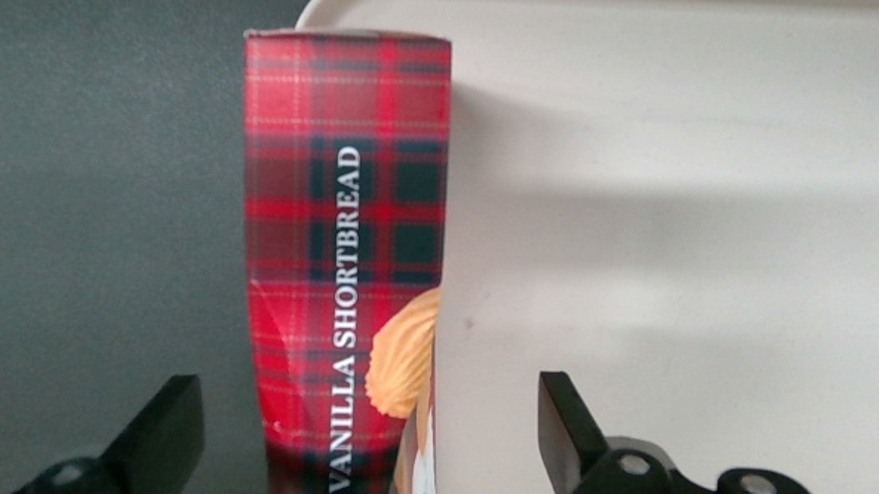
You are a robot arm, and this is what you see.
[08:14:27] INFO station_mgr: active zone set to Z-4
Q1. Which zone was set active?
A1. Zone Z-4

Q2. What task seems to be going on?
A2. The gripper seems to be picking up or placing a box of shortbread.

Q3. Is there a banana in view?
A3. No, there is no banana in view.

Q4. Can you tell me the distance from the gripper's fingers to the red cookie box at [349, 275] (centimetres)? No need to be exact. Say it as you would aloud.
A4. Six centimetres.

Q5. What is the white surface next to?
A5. The white surface is next to a red tartan box and a dark grey surface.

